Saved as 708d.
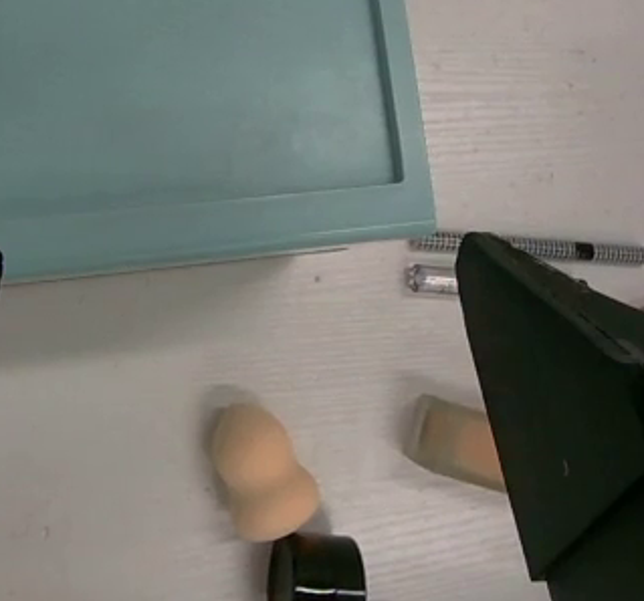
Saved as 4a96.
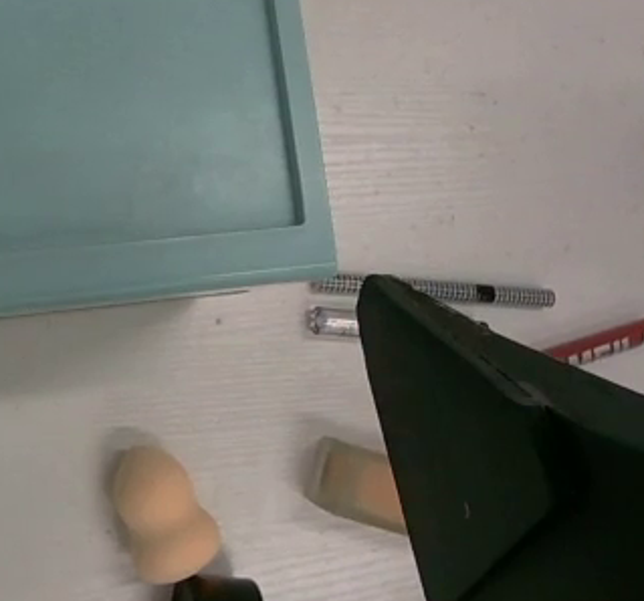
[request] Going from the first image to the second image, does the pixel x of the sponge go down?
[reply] Yes
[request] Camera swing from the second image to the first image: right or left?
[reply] Left
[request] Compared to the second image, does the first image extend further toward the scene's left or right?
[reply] Left
